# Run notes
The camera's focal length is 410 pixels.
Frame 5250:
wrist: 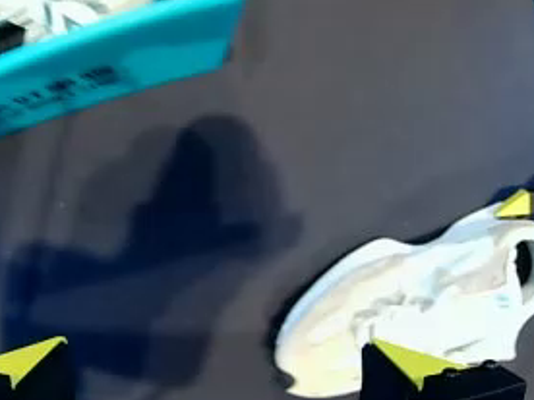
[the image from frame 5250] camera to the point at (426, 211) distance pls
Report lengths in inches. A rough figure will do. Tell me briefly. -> 14 inches.
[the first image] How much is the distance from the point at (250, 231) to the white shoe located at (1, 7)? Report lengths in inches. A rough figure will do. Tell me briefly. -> Roughly 10 inches.
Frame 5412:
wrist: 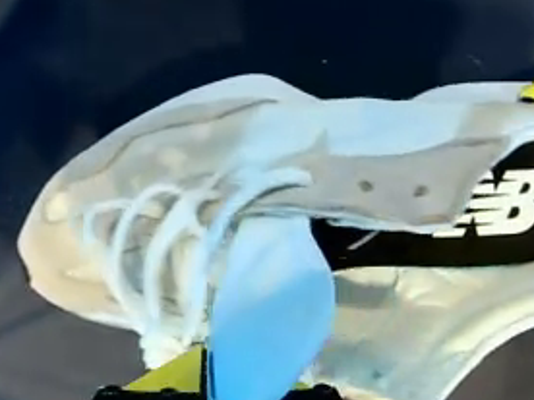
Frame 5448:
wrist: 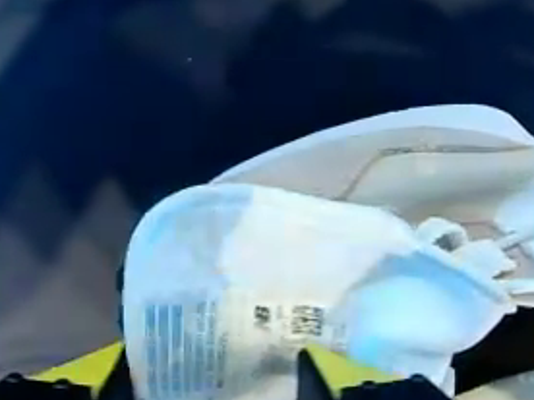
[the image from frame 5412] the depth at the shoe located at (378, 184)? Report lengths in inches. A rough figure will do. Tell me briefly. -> 4 inches from the camera.
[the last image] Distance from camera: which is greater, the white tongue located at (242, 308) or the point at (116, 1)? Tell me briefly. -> The point at (116, 1) is more distant.
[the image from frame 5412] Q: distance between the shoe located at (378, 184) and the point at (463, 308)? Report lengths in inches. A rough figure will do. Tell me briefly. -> About 3 inches, straight-line.
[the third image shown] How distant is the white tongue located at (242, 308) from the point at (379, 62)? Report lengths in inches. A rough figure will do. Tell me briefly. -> Around 4 inches, point to point.
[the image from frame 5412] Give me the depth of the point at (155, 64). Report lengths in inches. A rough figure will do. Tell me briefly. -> It's roughly 7 inches from the lens.
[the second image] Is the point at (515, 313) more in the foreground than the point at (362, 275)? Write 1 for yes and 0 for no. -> 1
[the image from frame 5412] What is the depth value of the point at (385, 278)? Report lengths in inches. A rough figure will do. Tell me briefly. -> 7 inches from the camera.
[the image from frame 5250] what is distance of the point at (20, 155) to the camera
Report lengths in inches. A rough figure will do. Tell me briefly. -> Roughly 12 inches.
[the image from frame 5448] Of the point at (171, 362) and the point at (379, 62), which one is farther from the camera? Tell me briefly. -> Farther: the point at (379, 62)
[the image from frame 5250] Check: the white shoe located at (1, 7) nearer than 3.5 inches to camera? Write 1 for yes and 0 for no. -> 0
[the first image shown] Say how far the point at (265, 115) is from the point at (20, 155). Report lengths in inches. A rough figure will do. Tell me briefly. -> Somewhere around 8 inches.
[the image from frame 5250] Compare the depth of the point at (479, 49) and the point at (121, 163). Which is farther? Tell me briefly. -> My answer is the point at (479, 49).
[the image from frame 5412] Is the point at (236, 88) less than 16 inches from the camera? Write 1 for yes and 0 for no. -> 1
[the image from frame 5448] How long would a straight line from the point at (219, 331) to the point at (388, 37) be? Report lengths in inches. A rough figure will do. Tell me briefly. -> About 5 inches apart.
